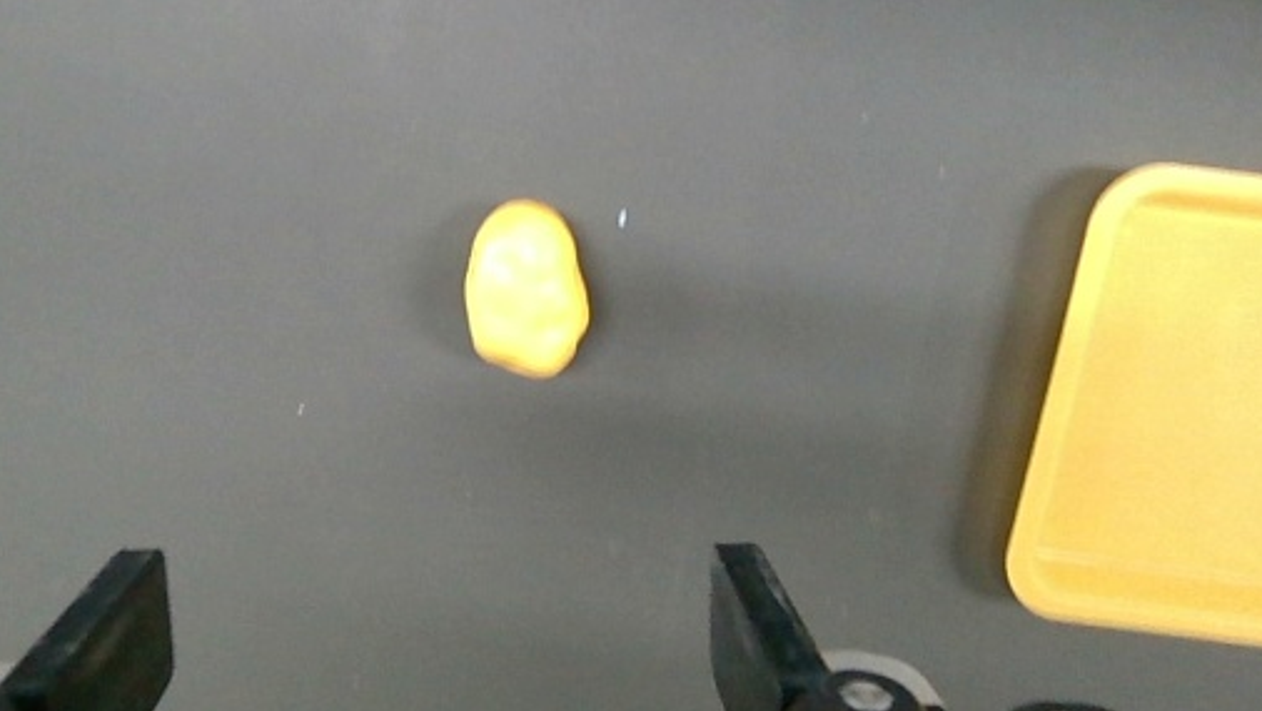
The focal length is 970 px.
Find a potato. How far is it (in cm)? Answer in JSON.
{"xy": [527, 285], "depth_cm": 50.6}
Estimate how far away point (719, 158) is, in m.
0.534
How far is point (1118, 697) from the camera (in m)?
0.587
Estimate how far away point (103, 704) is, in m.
0.127
